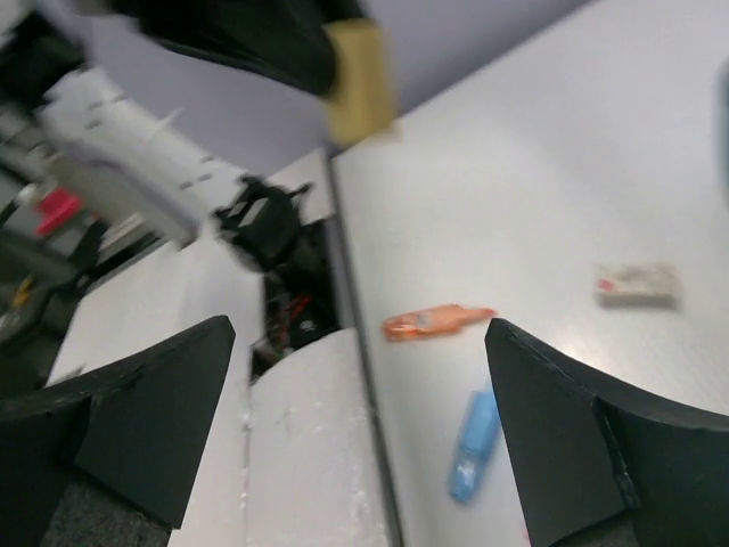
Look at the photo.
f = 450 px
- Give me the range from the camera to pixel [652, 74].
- approx. 19.3 inches
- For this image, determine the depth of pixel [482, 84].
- approx. 25.5 inches
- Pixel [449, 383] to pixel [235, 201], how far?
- approx. 11.2 inches
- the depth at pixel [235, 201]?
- approx. 18.6 inches
